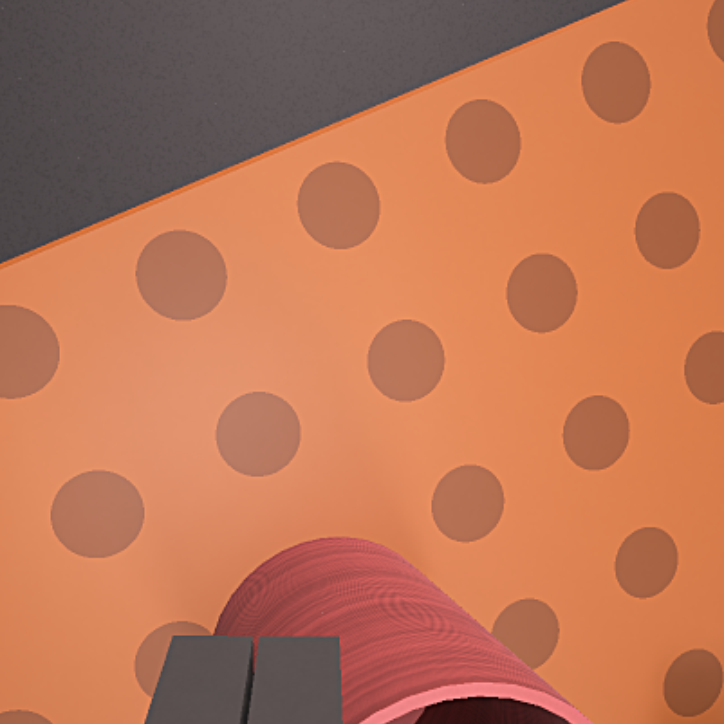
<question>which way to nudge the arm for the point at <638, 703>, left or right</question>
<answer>right</answer>
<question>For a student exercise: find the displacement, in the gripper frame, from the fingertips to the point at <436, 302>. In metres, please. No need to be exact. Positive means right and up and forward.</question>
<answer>(0.05, 0.03, 0.16)</answer>
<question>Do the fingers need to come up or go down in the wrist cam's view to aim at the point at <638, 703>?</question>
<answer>down</answer>
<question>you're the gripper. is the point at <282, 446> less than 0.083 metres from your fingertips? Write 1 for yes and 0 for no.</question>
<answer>0</answer>
